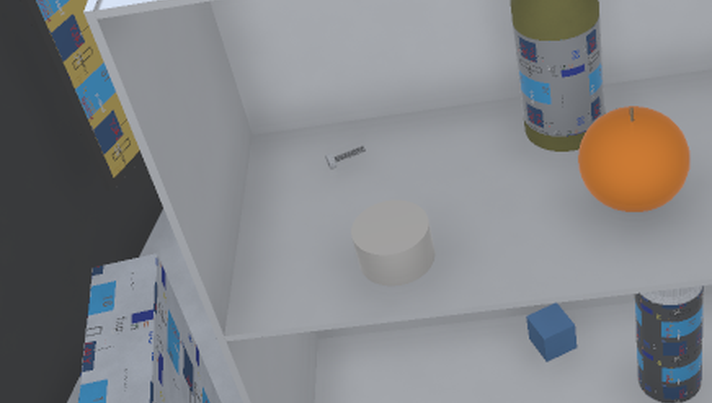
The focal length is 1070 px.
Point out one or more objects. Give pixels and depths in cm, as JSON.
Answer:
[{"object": "can", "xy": [670, 343], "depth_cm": 86.7}, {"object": "bottle", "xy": [557, 48], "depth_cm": 73.2}]

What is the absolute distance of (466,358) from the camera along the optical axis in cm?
100.2

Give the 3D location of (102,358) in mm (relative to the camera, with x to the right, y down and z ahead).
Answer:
(-191, 117, 807)

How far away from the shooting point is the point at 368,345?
3.398ft

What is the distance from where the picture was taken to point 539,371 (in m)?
0.975

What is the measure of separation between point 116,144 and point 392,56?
353mm

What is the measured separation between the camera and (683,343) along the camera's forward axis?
0.867 metres

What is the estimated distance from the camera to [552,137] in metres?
0.788

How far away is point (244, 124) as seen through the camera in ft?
2.811

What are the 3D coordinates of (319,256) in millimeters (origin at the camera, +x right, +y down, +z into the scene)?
(-26, 39, 760)

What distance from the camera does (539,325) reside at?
3.190 feet

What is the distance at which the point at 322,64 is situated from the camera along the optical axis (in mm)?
834
